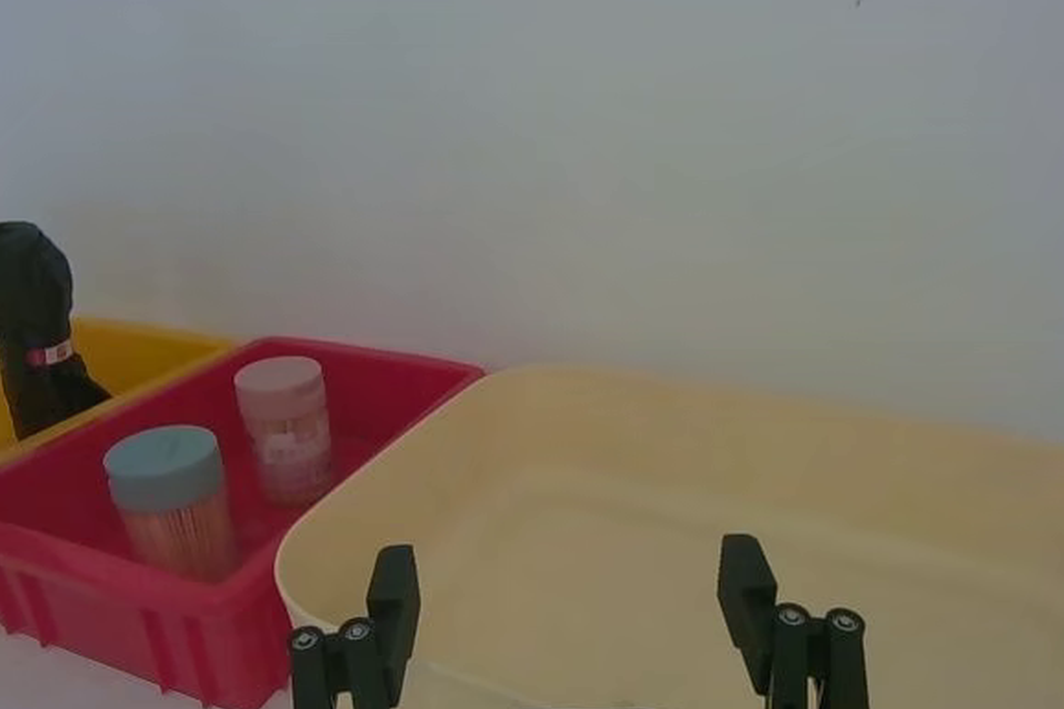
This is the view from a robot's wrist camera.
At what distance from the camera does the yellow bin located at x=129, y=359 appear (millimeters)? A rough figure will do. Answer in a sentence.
The camera's distance to the yellow bin located at x=129, y=359 comes out to 536 mm.
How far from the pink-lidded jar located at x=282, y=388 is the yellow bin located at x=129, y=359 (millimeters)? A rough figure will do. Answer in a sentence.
The 3D distance between the yellow bin located at x=129, y=359 and the pink-lidded jar located at x=282, y=388 comes to 206 mm.
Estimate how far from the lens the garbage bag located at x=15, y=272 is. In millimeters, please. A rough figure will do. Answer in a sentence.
The picture puts the garbage bag located at x=15, y=272 at a depth of 403 mm.
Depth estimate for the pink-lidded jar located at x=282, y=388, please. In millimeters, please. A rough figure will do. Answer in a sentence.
Measured from the camera, the pink-lidded jar located at x=282, y=388 is 409 mm away.
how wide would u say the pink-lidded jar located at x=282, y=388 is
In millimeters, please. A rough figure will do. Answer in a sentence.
The real-world width of the pink-lidded jar located at x=282, y=388 is close to 45 mm.
